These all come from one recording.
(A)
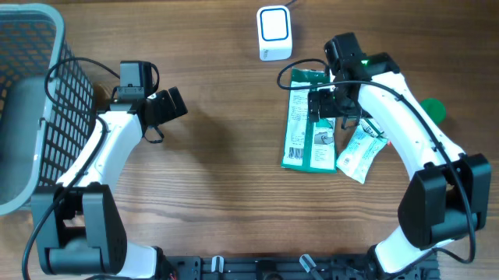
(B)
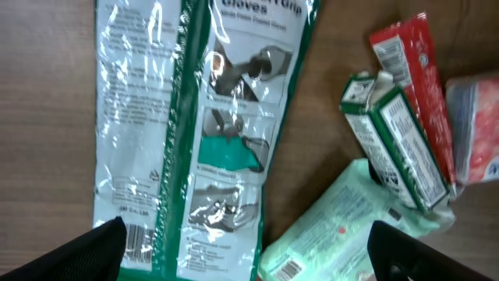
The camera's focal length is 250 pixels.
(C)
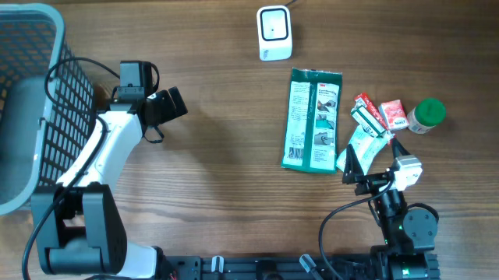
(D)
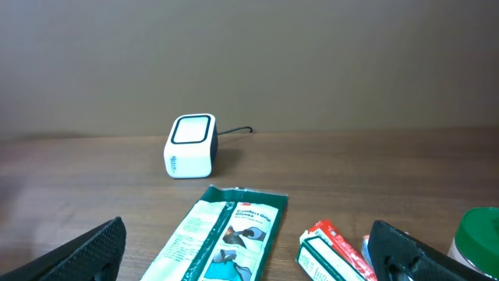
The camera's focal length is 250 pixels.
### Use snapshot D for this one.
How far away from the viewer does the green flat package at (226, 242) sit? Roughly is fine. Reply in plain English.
About 12 inches.

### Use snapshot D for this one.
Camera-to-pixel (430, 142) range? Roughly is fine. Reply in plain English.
Depth: 20 inches.

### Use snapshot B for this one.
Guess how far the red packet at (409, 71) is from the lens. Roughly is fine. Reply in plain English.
Roughly 6 inches.

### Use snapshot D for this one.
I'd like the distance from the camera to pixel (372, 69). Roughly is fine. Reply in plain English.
Pixel (372, 69) sits about 21 inches away.

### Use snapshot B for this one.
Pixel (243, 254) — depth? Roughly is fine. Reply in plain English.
Looks like 8 inches.

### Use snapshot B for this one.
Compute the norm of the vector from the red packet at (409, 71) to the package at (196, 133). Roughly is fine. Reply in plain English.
It's about 6 inches.

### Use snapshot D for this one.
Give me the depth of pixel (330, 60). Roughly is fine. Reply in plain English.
Close to 22 inches.

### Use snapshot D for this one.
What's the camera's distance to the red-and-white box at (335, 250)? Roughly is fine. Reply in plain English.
11 inches or so.

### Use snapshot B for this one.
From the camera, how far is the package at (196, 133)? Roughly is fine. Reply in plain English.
About 7 inches.

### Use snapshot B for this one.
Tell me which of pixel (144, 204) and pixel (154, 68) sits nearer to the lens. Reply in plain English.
Pixel (154, 68), it seems.

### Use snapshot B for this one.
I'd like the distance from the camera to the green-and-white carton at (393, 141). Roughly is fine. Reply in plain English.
I'd estimate 6 inches.

